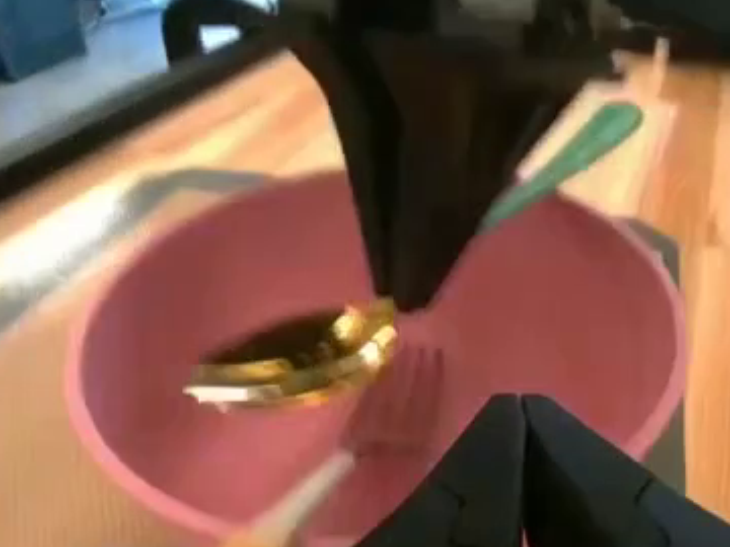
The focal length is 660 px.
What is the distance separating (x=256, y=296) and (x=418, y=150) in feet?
0.348

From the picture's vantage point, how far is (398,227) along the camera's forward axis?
0.161 metres

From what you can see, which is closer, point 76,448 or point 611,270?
point 611,270

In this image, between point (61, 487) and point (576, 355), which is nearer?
point (576, 355)

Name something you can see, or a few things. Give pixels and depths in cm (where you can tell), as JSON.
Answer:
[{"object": "green handle", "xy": [570, 146]}, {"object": "fork", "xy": [398, 400], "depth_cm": 20.8}]

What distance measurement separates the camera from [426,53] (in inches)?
5.11

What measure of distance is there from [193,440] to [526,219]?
12.1 cm

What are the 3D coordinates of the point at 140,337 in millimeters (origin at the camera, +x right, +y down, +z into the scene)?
(-64, 19, 200)

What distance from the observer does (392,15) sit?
12.9 cm

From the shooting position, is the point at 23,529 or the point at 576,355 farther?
the point at 23,529

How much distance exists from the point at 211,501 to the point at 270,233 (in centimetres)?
9.1

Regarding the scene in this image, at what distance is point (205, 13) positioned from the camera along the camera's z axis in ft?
1.918

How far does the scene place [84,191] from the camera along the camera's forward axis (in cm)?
39.8

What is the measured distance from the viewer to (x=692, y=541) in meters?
0.055

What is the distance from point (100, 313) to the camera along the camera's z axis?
7.31 inches

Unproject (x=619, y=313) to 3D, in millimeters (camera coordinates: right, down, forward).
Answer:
(71, 11, 176)

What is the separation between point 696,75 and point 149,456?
1.601ft

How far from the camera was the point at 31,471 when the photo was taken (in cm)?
23.1
